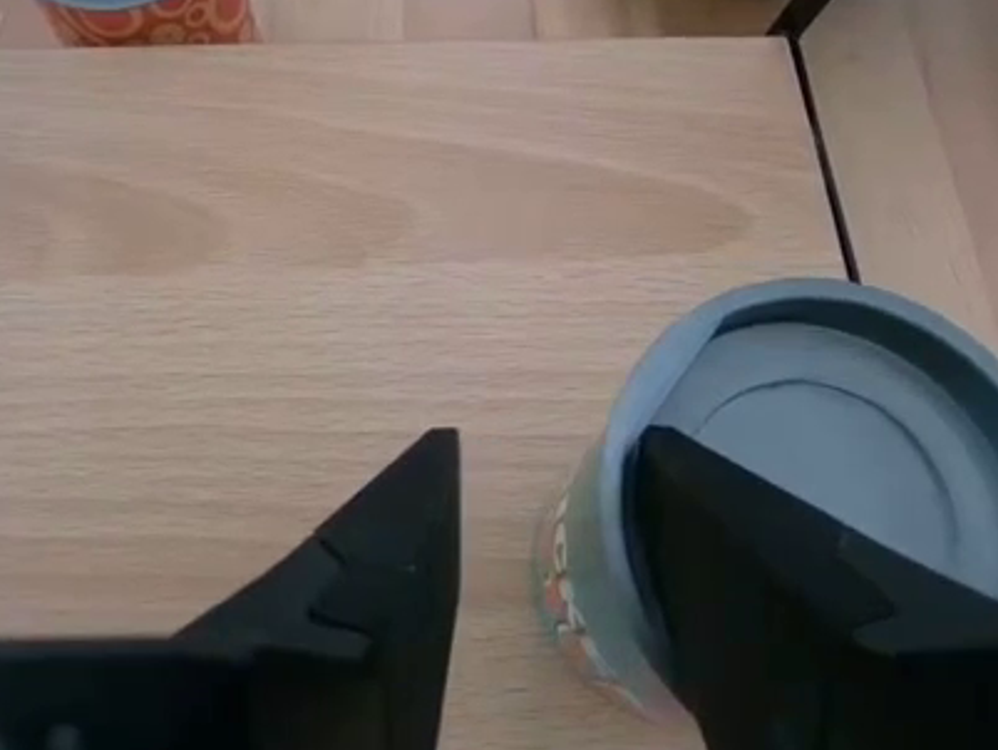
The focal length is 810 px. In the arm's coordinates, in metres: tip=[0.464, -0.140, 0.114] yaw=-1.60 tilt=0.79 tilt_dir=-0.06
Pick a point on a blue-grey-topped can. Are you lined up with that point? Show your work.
Blue-grey-topped can: at (810, 373)
Where the gripper would land if lowered straight down: (563, 477)
Error right in the image ~ 0.037 m
Error up in the image ~ 0.016 m
Image right, in the arm's axes = (cos(yaw), sin(yaw)) = (cos(-1.60), sin(-1.60)) = (-0.029, -1.000)
Image up, in the arm's axes = (-sin(yaw), cos(yaw)) = (1.000, -0.029)
Move = error right * image right + error up * image up = 0.037 * (-0.029, -1.000) + 0.016 * (1.000, -0.029) = (0.015, -0.037) m
Goal = tip + move = (0.464, -0.140) + (0.015, -0.037) = (0.479, -0.177) m
Length of the move = sqrt(0.015**2 + (-0.037)**2) = 0.040 m
Lined up (within 0.02 m)? 0.040 >= 0.02, so no
